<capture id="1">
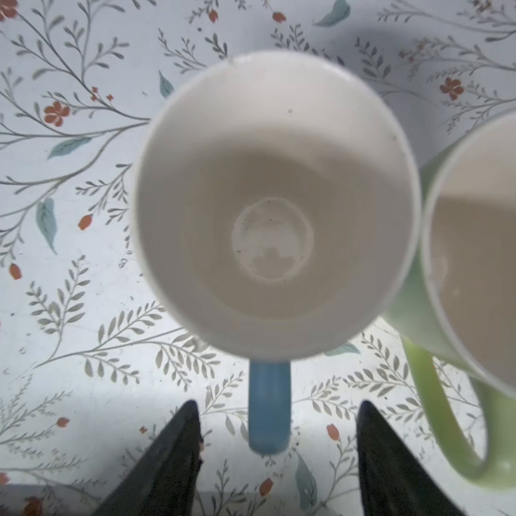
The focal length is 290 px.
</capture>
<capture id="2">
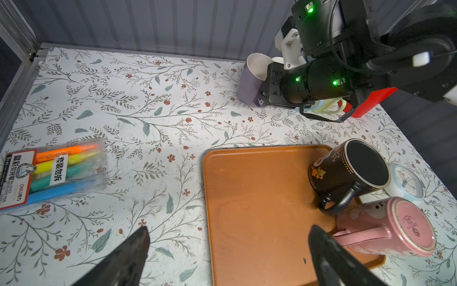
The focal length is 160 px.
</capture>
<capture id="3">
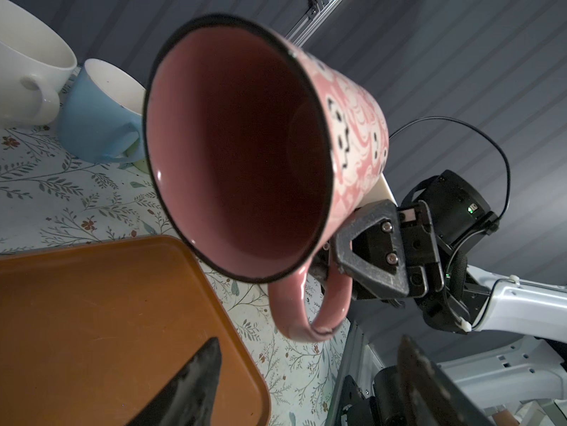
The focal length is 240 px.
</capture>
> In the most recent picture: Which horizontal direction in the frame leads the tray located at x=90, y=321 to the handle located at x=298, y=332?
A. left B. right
B.
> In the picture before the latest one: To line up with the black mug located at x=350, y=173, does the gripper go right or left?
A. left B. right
B.
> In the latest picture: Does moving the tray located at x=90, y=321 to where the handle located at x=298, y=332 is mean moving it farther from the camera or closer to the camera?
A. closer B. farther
A.
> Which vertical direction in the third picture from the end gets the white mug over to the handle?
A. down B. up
A.
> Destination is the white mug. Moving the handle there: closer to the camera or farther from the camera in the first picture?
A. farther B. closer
A.
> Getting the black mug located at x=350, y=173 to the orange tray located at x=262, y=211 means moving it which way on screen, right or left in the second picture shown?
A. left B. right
A.
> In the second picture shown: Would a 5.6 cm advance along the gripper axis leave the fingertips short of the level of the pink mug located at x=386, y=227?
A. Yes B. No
A.
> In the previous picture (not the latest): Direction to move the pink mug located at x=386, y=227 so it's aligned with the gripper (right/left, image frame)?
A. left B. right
A.
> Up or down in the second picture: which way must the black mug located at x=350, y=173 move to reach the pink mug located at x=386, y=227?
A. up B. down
B.
